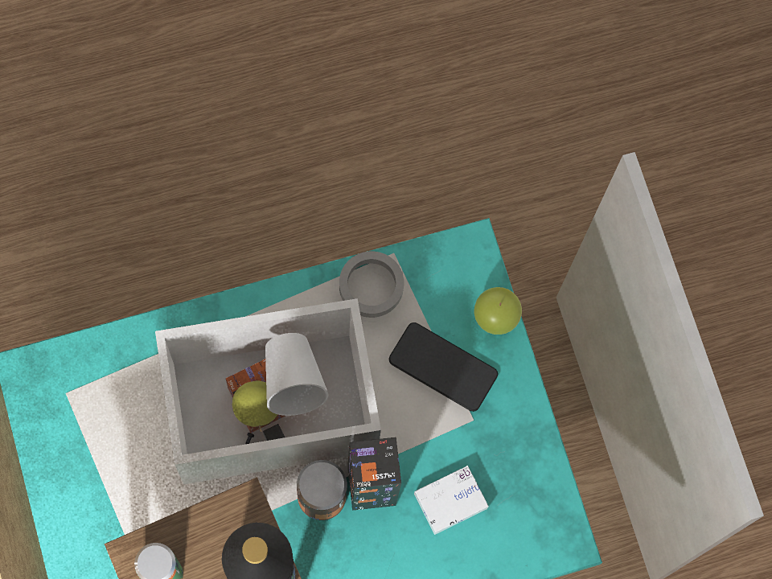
How much farther away does the spot at pixel 539,212 sit than the can at 322,490 in m? Roughly is fine. Approximately 1.0 meters.
How much farther away does the spot at pixel 326,258 sit than the spot at pixel 327,363 in m? Roughly is fine. Approximately 0.8 meters.
How far does the camera sit from the phone at 443,367 in m? Roughly is fine. Approximately 2.7 meters.
